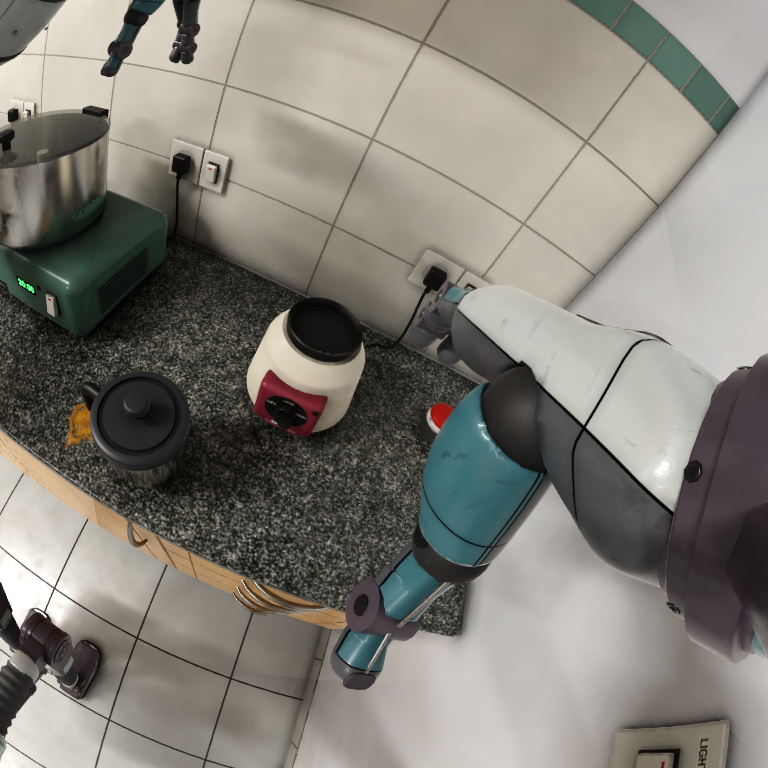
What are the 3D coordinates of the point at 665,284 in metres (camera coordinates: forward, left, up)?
(0.442, -0.417, 0.147)

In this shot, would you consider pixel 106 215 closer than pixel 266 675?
Yes

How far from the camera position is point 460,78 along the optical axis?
443 mm

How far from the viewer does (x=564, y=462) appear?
76 mm

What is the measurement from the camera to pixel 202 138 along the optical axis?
576 millimetres

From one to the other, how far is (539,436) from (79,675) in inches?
55.70

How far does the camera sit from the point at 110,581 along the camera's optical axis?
916mm

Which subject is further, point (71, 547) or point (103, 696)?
point (71, 547)

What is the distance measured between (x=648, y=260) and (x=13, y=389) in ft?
3.50

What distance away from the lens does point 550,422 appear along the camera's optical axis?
81 millimetres

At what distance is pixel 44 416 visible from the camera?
42.5 centimetres

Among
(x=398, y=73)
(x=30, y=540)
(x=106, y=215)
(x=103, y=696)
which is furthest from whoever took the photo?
(x=30, y=540)

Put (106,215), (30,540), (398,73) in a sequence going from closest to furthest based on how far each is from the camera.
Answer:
(398,73) → (106,215) → (30,540)

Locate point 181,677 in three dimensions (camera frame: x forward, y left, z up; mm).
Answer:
(842, 652, -945)

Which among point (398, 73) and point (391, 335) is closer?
point (398, 73)

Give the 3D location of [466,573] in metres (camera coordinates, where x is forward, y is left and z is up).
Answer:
(0.115, -0.028, -0.064)

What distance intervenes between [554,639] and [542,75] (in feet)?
2.58

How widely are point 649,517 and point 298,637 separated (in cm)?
139.0

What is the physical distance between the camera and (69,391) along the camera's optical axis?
468 mm

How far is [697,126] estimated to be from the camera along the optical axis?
14.48 inches

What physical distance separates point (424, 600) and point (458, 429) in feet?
0.23

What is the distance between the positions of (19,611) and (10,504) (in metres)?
0.39

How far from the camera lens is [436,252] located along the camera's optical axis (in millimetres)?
679
